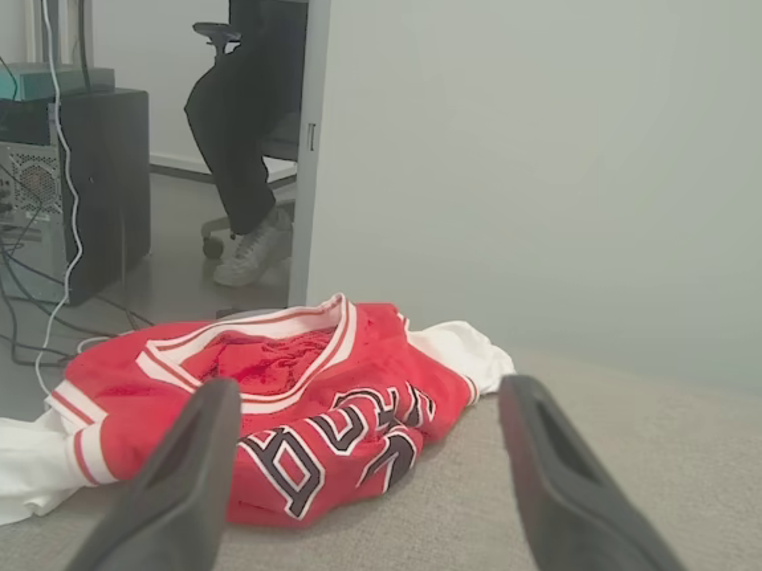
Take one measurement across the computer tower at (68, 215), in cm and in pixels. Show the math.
Real span ≈ 45.3 cm
Opposite edges: (61, 103), (75, 302)
Span in pixels = √((75 − 61)² + (302 − 103)²) = 199 px
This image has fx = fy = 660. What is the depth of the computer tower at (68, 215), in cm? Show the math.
Distance = focal length × real span / span in pixels = 660 × 45.3 / 199 = 150.2 cm
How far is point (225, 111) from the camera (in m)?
1.81
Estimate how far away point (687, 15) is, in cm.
69.7
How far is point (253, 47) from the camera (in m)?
1.81
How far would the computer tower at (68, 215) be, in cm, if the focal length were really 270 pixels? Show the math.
Distance = focal length × real span / span in pixels = 270 × 45.3 / 199 = 61.5 cm
